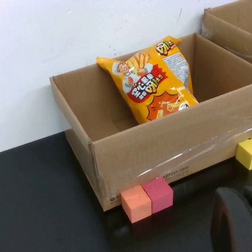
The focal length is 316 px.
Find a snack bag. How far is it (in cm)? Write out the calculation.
Location: (154, 84)
Edge pixels: (119, 90), (189, 69)
Span in the image = √((189 − 119)² + (90 − 69)²) = 73 px
Actual span ≈ 13.5 cm
Depth = focal length × actual span ÷ span in the image = 316 × 13.5 ÷ 73 = 58.4 cm
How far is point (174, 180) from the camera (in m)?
0.542
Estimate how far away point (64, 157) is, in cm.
62.5
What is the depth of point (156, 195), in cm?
48.8
